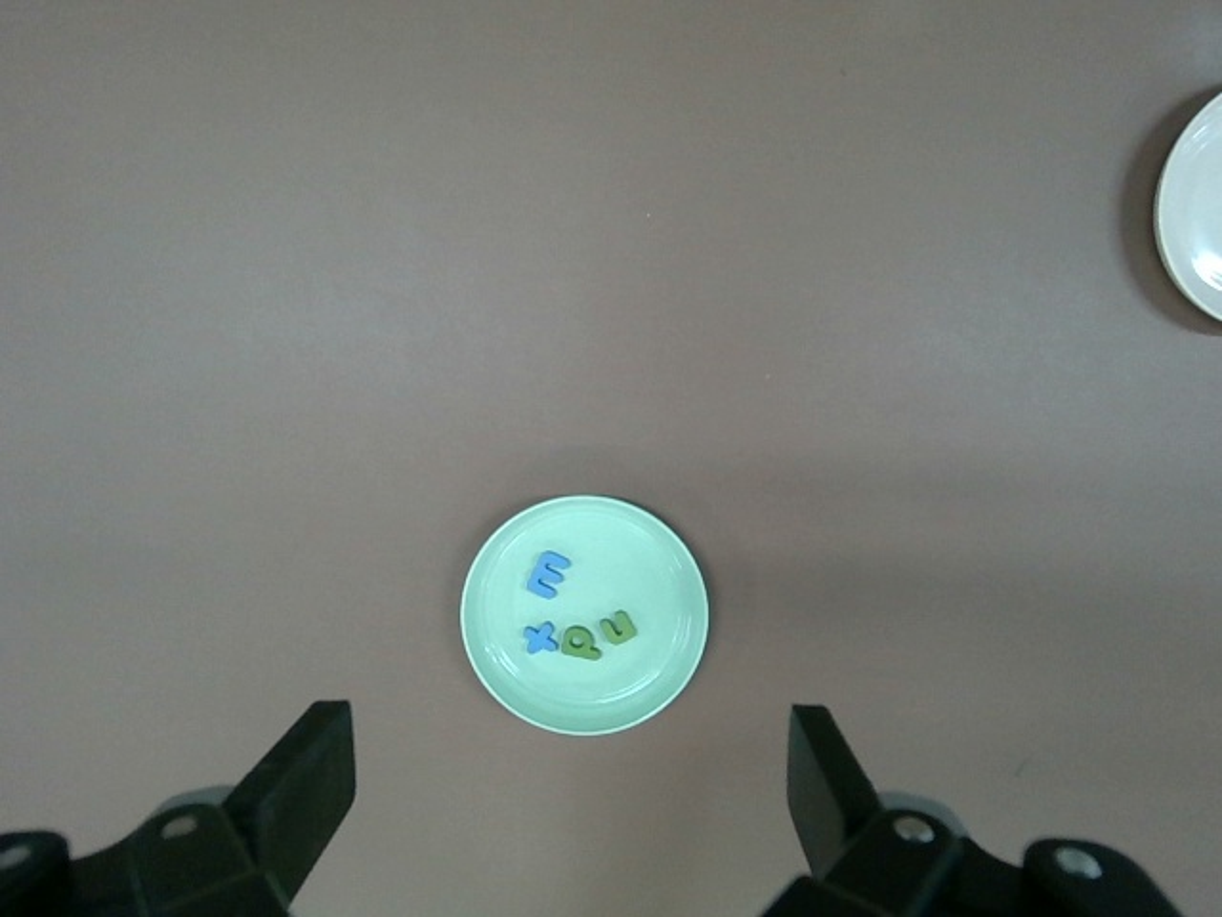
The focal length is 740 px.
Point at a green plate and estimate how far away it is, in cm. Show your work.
Location: (583, 700)
Endpoints: (461, 615), (709, 615)
Span in the image = 709 - 461 = 248 px
Physical span: about 20.1 cm
Distance from the camera = focal length * physical span / span in the image = 740 * 20.1 / 248 = 60.0 cm
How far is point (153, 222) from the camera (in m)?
0.583
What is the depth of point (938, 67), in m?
0.576
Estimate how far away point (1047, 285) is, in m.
0.595
